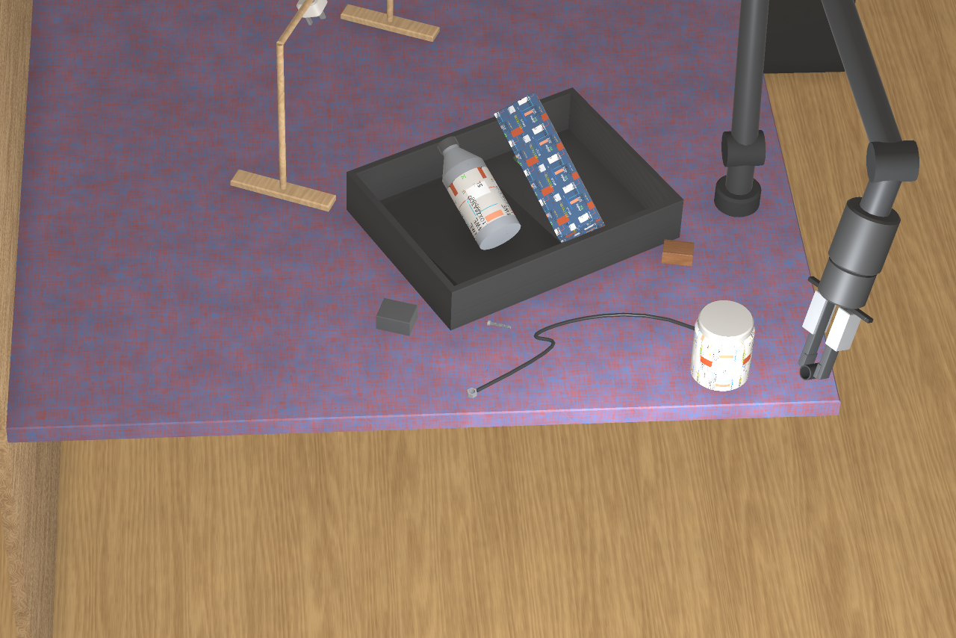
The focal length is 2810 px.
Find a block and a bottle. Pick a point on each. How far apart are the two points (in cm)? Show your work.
Block: pixel (677, 252), depth ≈ 413.8 cm
Bottle: pixel (477, 196), depth ≈ 408.0 cm
Offset across the image ≈ 30.5 cm
Depth offset = 413.8 − 408.0 = 5.8 cm
Straight-line distance = √(offset across the image² + depth offset²) = √(30.5² + 5.8²) = 31.0 cm
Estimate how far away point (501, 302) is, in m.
4.061
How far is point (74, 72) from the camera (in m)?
4.432
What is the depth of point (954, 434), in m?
4.958
